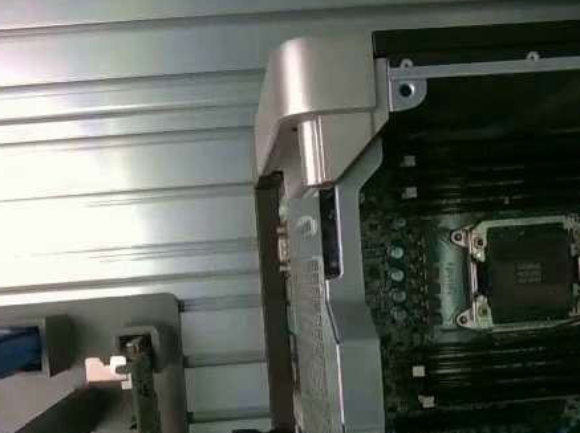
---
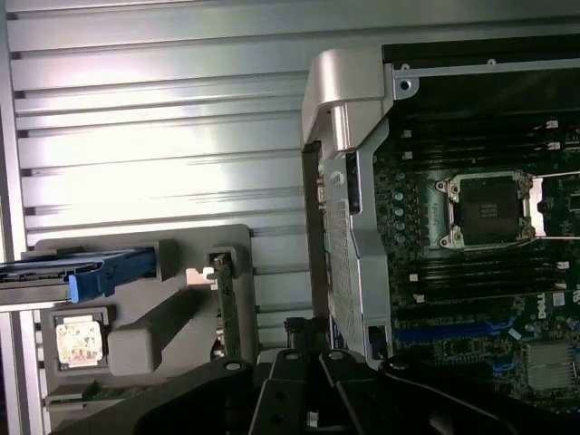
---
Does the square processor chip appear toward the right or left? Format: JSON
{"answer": "right"}
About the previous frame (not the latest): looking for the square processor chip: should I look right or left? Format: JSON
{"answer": "right"}
